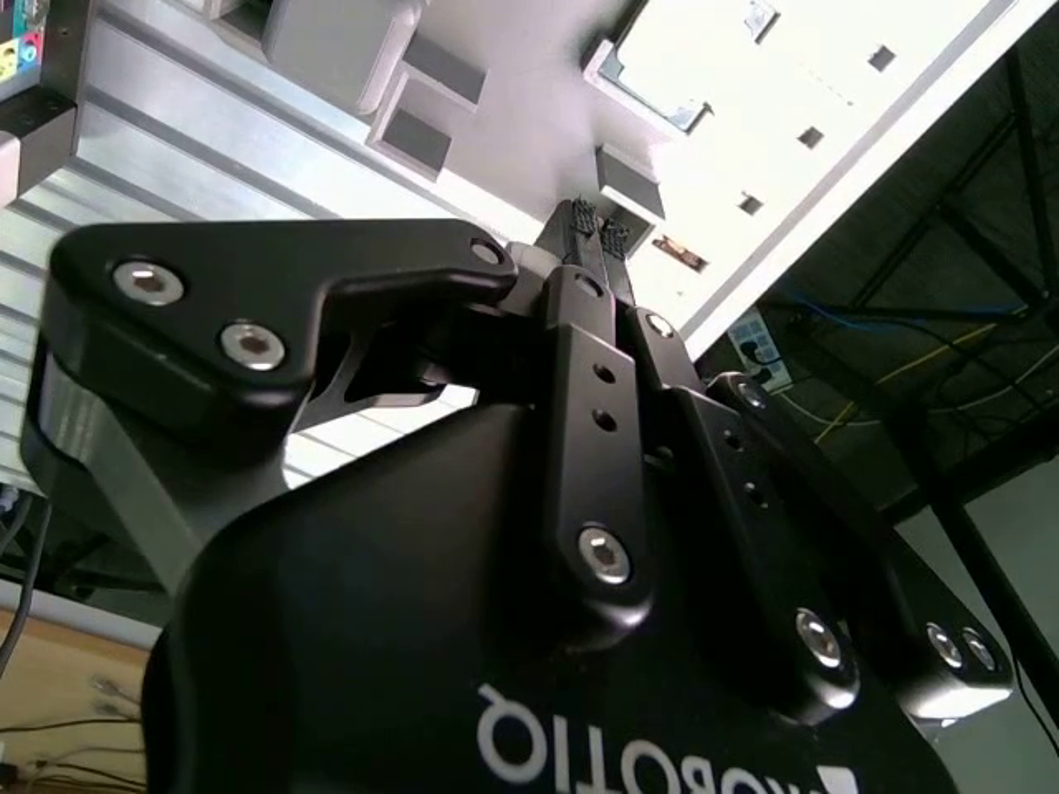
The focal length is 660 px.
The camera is 308mm above the table.
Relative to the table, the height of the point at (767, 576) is 261mm.
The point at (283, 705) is 286mm above the table.
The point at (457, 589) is 270mm above the table.
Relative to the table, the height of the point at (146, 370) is 254mm.
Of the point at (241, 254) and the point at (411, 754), the point at (411, 754) is higher.
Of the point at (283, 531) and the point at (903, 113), the point at (903, 113) is lower.
